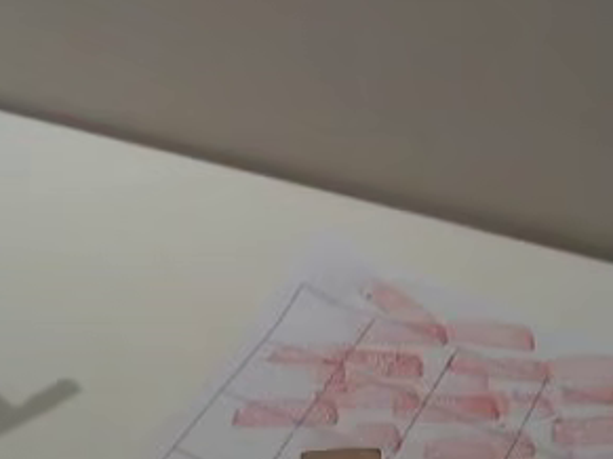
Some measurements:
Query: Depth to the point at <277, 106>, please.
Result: About 45.4 centimeters
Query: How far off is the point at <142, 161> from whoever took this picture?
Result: About 44.8 centimeters
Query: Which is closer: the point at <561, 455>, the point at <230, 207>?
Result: The point at <561, 455>
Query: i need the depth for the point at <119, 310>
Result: About 36.6 centimeters
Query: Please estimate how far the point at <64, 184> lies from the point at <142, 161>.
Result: About 4.2 centimeters
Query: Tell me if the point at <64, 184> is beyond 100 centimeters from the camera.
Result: No
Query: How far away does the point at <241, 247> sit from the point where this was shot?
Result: About 39.0 centimeters
